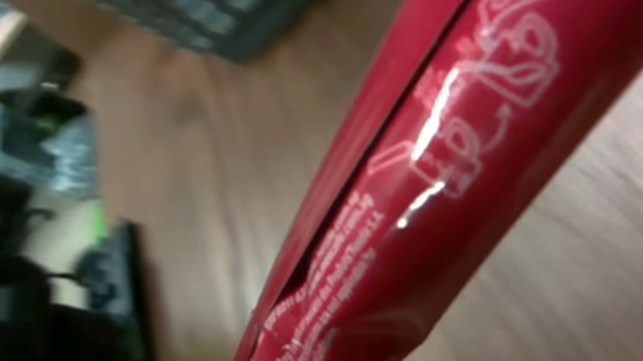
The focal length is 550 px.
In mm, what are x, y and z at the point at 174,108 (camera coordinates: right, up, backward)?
(-165, 81, -605)

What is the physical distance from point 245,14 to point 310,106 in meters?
0.116

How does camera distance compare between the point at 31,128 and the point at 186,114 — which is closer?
the point at 186,114

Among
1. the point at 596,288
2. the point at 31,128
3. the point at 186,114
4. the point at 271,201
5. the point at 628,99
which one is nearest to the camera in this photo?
the point at 596,288

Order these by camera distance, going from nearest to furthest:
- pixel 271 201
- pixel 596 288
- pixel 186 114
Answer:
pixel 596 288 → pixel 271 201 → pixel 186 114

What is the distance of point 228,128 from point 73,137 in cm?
186.4

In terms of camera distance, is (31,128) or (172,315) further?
(31,128)

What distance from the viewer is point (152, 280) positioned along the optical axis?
0.504m

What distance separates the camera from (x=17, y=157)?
85.42 inches

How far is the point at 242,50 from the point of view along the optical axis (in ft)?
1.749

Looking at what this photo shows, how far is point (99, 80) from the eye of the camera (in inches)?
30.59

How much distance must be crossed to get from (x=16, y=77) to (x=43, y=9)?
5.345ft

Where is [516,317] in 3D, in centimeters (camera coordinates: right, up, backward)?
(9.8, -7.1, -29.8)

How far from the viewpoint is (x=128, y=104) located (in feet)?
2.234

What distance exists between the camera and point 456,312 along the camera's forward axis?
12.49 inches

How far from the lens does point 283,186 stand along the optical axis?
0.444 metres

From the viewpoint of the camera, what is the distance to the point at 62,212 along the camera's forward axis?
7.976 ft

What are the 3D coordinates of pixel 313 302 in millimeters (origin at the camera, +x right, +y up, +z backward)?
(-1, -14, -61)

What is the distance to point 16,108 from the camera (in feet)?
7.181

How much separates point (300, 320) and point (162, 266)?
0.469 meters

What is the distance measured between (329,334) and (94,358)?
0.424 metres

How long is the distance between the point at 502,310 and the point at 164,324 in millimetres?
289

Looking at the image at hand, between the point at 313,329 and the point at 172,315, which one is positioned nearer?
the point at 313,329
